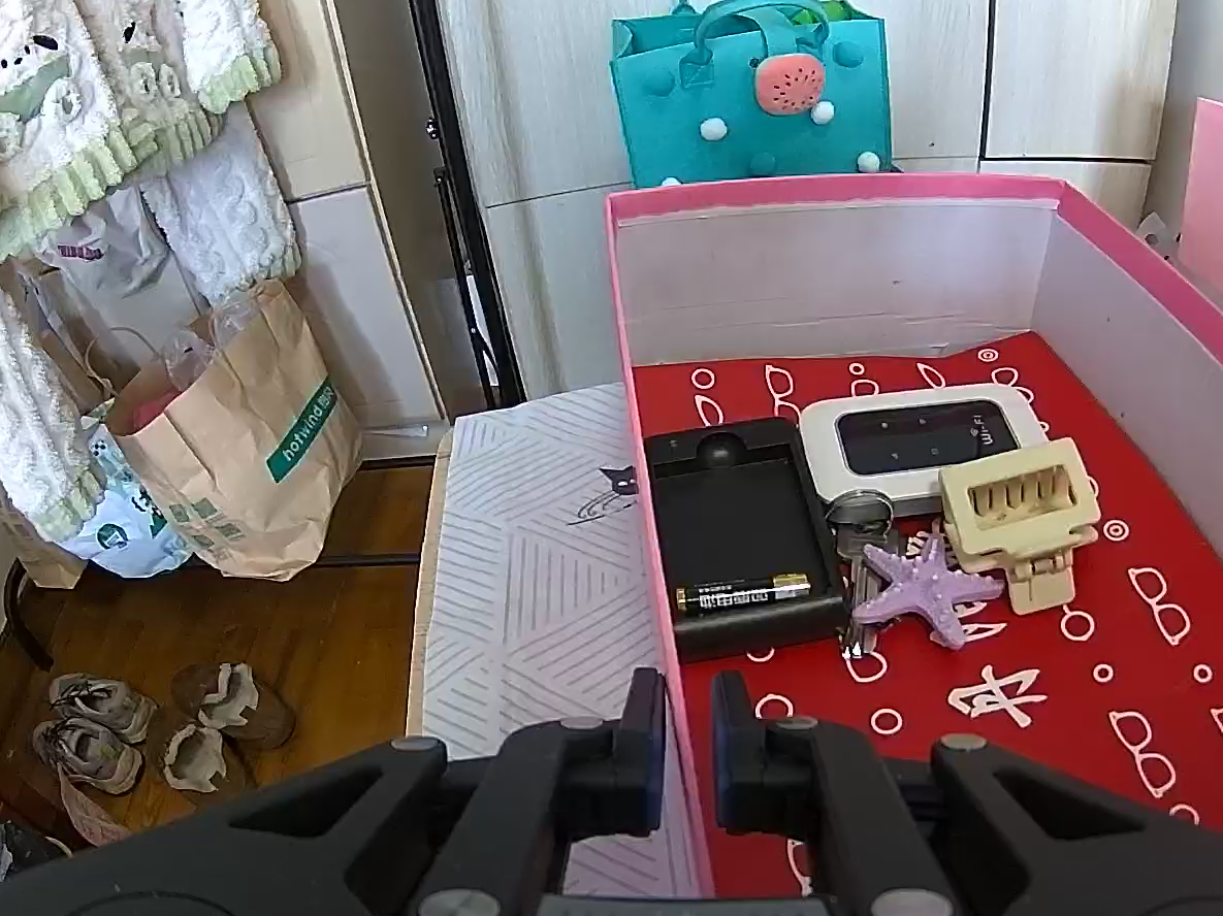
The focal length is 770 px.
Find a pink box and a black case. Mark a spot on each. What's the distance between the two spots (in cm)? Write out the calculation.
Pink box: at (837, 264), depth: about 32.0 cm
Black case: at (734, 501), depth: about 28.1 cm
Offset in the image plane: about 11.5 cm
Depth offset = 32.0 - 28.1 = 3.9 cm
Total distance = sqrt(offset in the image plane^2 + depth offset^2) = sqrt(11.5^2 + 3.9^2) = 12.1 cm
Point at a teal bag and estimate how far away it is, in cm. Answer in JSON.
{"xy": [763, 83], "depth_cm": 70.9}
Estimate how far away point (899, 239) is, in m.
0.314
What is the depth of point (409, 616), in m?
1.127
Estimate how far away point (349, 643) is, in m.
1.100
